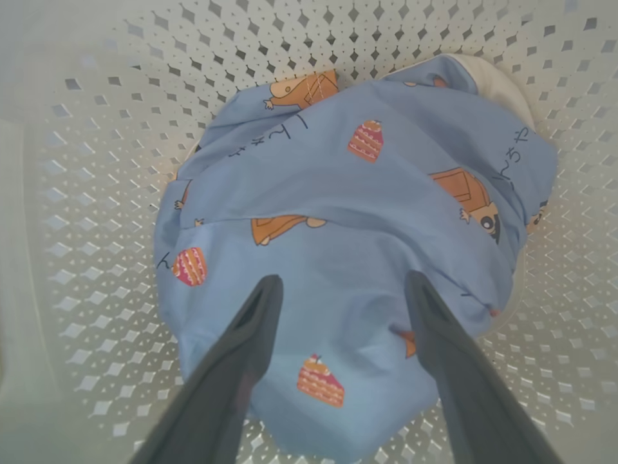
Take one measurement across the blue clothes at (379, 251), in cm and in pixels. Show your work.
True span ≈ 20.0 cm
Edges: (206, 129), (488, 328)
Apparent span = √((488 - 206)² + (328 - 129)²) = 345 px
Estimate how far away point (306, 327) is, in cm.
12.2
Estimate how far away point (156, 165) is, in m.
0.185
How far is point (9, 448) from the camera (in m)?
0.104
